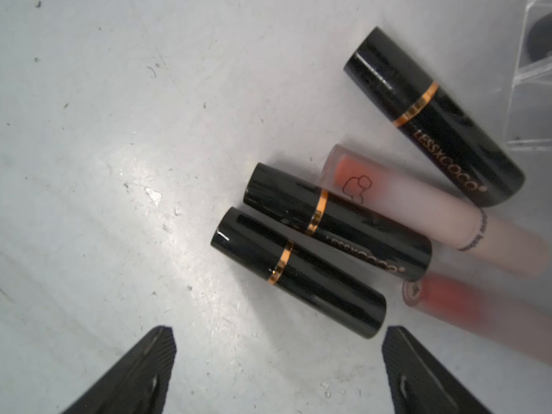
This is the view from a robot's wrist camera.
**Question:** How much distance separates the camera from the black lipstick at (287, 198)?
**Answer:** 106 millimetres

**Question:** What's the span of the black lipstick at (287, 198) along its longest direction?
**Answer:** 79 millimetres

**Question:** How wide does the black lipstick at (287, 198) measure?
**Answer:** 18 millimetres

